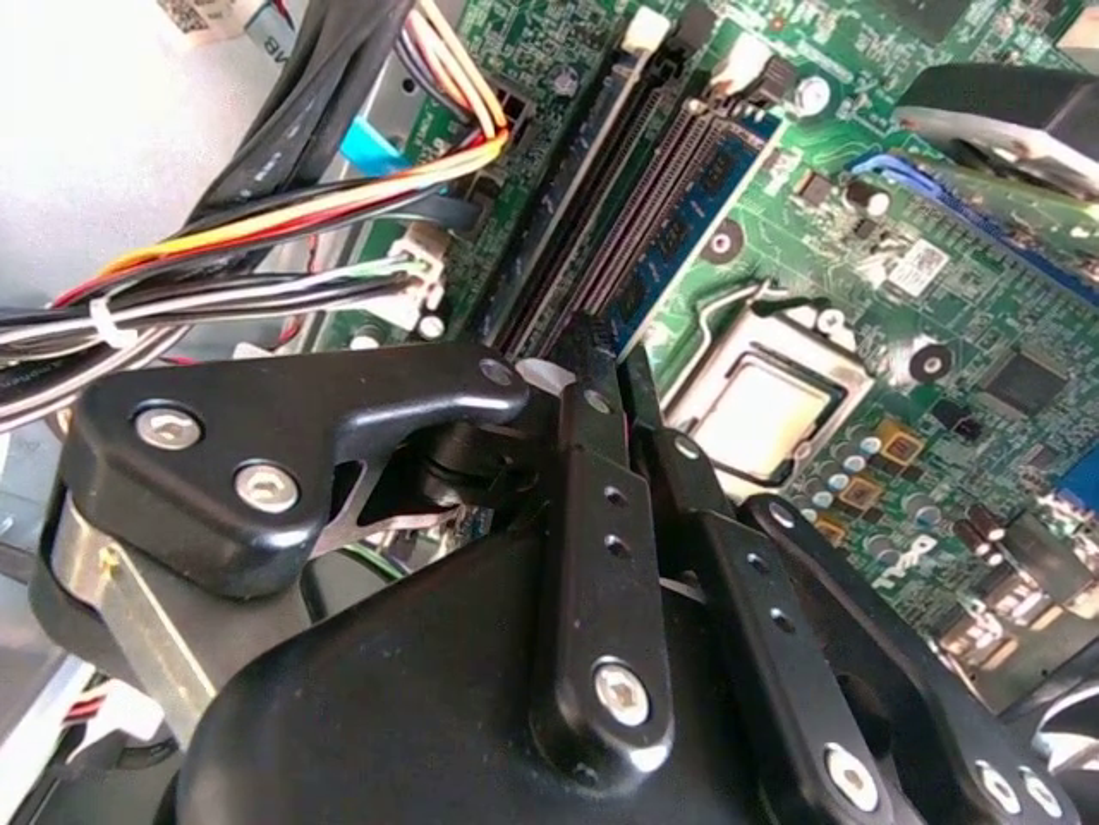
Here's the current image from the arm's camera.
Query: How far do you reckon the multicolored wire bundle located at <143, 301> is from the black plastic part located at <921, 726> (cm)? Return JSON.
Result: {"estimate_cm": 13.8}
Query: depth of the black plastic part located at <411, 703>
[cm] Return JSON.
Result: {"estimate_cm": 6.2}
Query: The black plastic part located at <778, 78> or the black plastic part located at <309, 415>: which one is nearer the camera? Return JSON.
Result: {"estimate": "black plastic part located at <309, 415>"}
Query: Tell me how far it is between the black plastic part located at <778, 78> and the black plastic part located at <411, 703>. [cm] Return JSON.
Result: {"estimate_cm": 13.7}
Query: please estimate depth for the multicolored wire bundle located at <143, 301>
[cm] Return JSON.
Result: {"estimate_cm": 12.0}
